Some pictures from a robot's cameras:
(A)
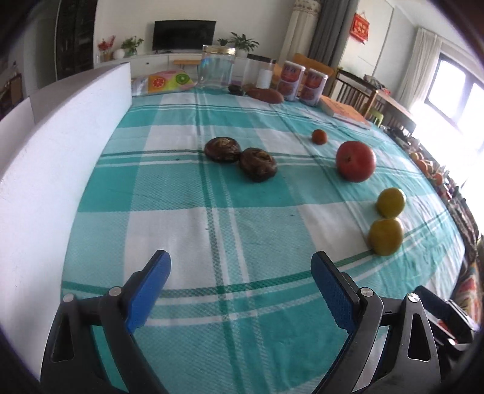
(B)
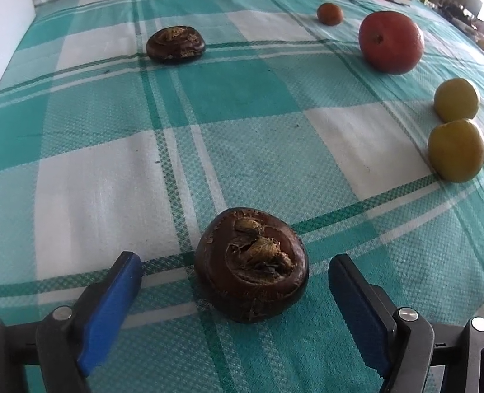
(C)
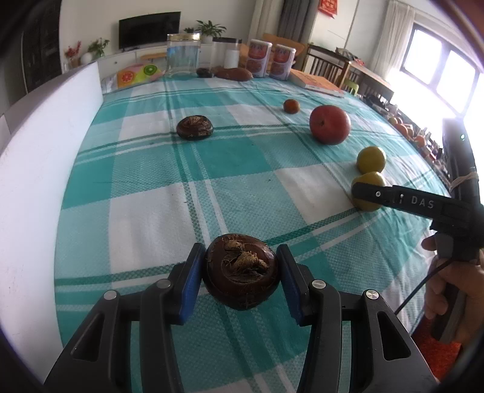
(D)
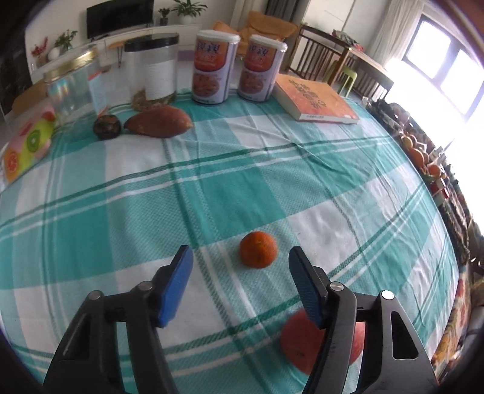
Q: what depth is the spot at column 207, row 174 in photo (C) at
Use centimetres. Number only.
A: 19.0
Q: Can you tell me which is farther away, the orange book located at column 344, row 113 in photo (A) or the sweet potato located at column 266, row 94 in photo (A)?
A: orange book
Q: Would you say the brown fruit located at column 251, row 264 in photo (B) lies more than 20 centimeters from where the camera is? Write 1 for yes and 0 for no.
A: 0
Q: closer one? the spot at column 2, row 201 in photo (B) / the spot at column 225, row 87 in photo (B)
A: spot at column 2, row 201 in photo (B)
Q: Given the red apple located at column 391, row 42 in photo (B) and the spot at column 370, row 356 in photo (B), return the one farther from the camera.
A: red apple located at column 391, row 42 in photo (B)
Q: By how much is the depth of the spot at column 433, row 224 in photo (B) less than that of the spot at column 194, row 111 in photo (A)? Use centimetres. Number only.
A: 17.5
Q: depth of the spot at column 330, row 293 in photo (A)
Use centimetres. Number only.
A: 8.0
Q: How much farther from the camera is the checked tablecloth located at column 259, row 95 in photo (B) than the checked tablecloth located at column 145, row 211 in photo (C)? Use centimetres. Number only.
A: 3.7
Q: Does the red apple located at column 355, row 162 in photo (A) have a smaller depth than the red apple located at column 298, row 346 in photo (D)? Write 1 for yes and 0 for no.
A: 0
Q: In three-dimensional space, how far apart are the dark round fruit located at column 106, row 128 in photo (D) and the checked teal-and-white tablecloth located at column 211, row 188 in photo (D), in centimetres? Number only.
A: 16.8
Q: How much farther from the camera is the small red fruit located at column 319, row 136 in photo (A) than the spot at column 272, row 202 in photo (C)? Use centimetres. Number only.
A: 13.8
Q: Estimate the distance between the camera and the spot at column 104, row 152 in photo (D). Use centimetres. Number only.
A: 18.8
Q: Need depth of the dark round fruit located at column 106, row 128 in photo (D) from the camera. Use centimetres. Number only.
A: 18.7
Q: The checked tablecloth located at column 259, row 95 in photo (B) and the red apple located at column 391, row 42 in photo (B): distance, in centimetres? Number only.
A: 14.5
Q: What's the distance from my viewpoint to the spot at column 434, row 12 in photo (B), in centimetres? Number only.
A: 51.9
